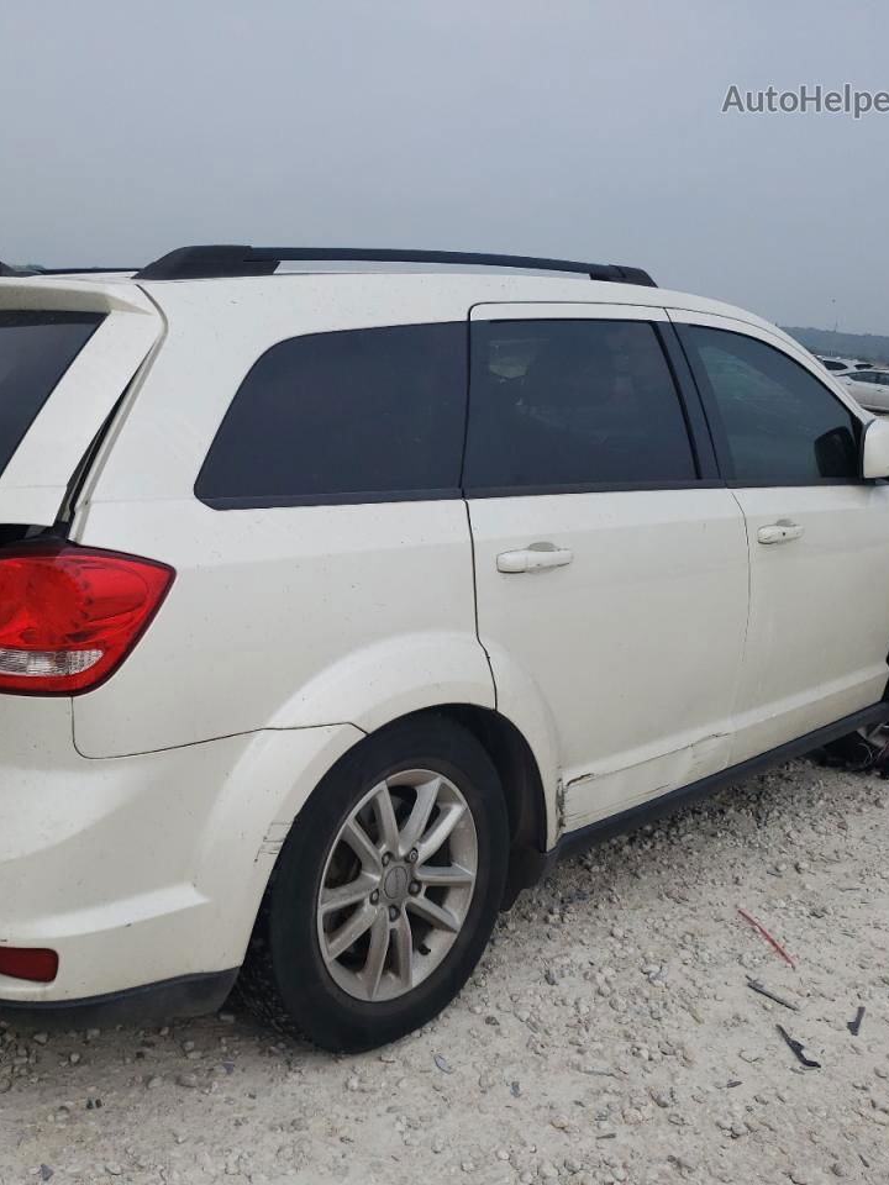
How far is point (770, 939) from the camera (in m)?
3.109
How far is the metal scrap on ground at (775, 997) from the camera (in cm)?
284.6
